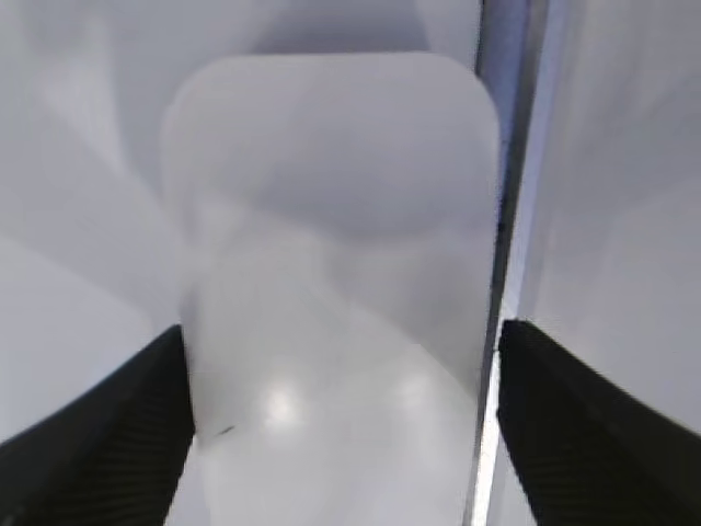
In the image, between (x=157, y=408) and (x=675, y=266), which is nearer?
(x=157, y=408)

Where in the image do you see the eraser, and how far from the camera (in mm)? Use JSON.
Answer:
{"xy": [334, 275], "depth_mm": 113}

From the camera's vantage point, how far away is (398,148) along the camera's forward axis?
10.8 centimetres

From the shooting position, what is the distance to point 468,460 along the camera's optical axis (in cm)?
13.7

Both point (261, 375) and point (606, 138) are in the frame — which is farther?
point (606, 138)

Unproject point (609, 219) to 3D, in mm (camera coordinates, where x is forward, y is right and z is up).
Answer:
(160, 76, 7)

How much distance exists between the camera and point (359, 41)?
0.423 feet

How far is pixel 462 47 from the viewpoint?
0.132 metres

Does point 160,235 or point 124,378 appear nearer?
point 124,378

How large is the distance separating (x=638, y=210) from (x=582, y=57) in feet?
0.163

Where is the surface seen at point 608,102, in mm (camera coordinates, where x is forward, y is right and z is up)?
(146, 69, 38)

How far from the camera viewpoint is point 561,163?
0.497 feet

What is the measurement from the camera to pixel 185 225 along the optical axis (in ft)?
0.348

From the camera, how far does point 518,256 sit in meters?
0.162

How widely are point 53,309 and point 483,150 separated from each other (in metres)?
0.122

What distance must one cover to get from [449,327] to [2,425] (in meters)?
0.139

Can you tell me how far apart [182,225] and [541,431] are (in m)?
0.078

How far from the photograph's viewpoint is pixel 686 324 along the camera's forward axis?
0.585 feet
